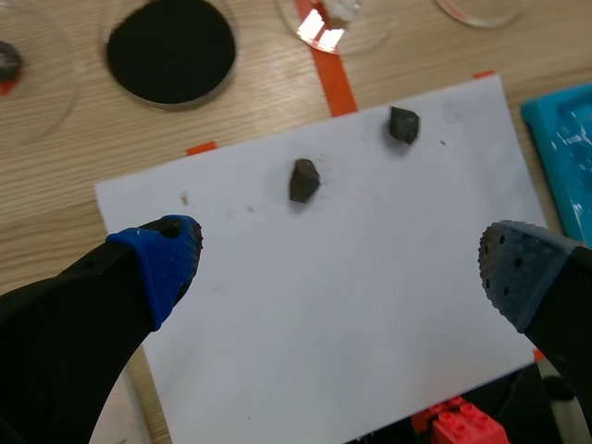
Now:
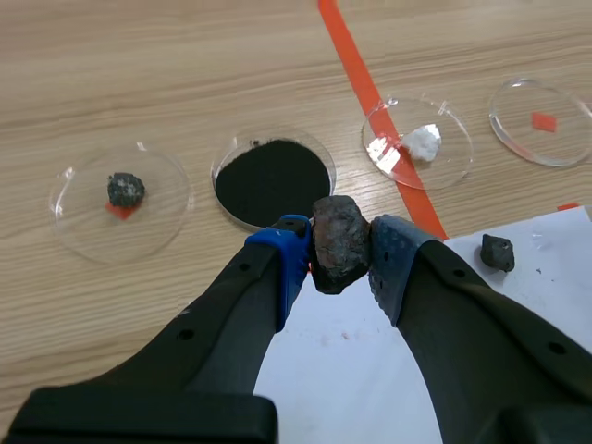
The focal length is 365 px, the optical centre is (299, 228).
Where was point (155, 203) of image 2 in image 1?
[38, 74]
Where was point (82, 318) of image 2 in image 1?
out of view
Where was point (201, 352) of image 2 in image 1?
on the gripper
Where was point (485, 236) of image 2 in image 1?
[392, 108]
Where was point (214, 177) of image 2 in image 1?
[103, 42]
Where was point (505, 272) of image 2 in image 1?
[408, 144]
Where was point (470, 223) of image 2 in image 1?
[382, 93]
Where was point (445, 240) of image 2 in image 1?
[355, 112]
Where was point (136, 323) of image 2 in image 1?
[42, 205]
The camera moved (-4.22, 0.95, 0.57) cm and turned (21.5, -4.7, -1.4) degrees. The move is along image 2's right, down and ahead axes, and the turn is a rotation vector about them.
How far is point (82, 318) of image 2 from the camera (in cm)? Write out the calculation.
Match in image 1: out of view, so can't triangulate
Depth by eye ~ 21.8 cm
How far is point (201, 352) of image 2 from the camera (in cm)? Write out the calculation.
Match in image 1: it moves with the camera, so can't triangulate
Depth by eye ~ 7.3 cm
